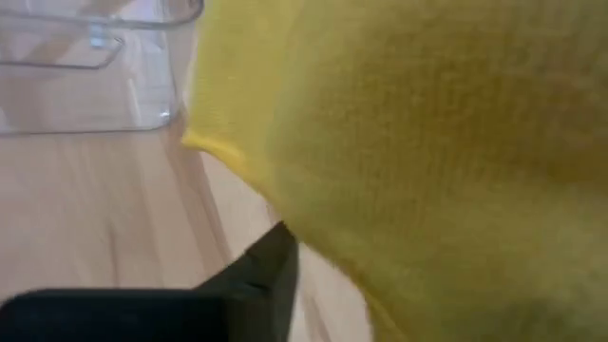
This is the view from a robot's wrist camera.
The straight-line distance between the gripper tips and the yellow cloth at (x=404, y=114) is 2.3 in.
